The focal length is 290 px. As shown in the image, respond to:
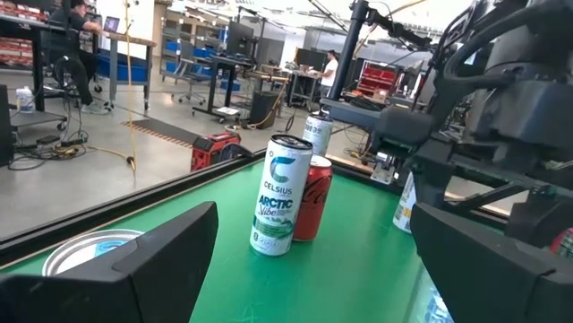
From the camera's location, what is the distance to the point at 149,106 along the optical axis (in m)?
3.807

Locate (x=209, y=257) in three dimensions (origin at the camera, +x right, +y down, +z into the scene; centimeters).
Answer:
(-2.7, 3.2, 9.9)

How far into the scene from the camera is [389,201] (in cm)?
64.5

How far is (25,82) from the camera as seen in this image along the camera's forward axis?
3.107 metres

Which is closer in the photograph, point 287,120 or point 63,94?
point 63,94

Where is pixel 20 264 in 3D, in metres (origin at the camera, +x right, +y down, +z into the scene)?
(-0.269, 0.100, 0.288)

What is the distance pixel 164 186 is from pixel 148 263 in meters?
0.445

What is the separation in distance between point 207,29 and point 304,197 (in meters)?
4.864

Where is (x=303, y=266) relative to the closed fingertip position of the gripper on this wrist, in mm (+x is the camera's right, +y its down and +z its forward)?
(9, 113, 267)

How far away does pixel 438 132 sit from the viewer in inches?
8.70

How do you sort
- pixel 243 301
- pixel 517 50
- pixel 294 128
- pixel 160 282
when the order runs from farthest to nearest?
pixel 294 128 → pixel 243 301 → pixel 517 50 → pixel 160 282

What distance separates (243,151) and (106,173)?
170.8 centimetres

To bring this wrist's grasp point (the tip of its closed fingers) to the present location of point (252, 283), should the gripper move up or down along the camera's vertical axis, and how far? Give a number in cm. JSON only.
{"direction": "down", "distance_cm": 11.5}

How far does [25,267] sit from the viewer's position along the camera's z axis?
28.4 centimetres

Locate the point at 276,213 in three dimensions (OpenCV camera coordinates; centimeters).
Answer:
(-1.6, 6.1, 36.0)

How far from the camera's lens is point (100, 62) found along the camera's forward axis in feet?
11.271

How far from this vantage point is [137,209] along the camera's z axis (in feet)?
1.371

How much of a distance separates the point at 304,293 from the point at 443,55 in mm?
432

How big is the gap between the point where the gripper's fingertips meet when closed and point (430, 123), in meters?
0.156

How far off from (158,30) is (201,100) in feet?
4.933

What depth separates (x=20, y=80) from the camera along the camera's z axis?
10.418 feet

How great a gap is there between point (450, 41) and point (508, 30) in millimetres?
291

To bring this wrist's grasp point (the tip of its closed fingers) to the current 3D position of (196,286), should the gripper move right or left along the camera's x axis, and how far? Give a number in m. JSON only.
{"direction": "left", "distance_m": 0.038}

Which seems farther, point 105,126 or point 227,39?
point 227,39

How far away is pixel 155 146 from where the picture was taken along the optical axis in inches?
101.03

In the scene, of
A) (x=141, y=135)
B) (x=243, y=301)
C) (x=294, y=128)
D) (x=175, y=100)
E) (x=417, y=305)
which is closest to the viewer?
(x=243, y=301)

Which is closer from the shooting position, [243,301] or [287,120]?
[243,301]
